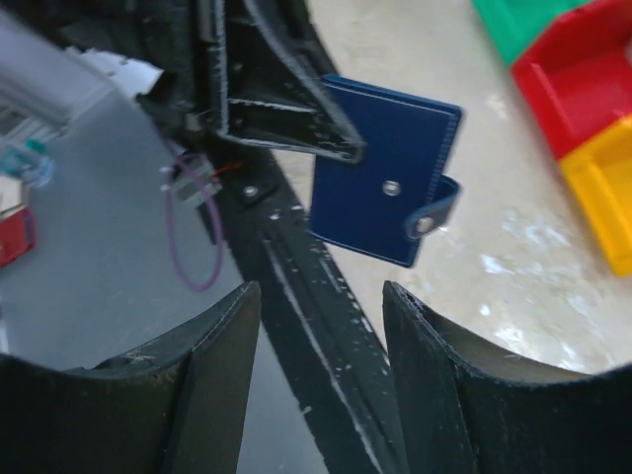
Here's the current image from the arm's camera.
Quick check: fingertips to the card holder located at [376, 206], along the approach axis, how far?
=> Looks like 83 millimeters.
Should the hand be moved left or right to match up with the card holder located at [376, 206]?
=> The answer is right.
